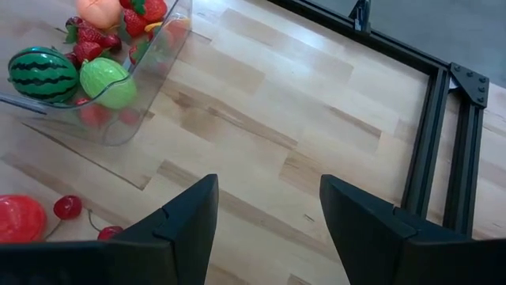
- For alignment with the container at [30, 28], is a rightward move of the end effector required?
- Nope
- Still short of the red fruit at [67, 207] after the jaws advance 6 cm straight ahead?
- Yep
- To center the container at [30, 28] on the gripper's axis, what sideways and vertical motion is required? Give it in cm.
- Left by 31.9 cm and up by 7.7 cm
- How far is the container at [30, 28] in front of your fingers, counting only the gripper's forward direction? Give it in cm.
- 29.0 cm
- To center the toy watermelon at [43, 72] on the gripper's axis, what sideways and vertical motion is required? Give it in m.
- Left by 0.228 m and up by 0.030 m
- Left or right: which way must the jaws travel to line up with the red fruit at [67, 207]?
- Left
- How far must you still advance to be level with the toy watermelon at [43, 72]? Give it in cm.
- 17.7 cm
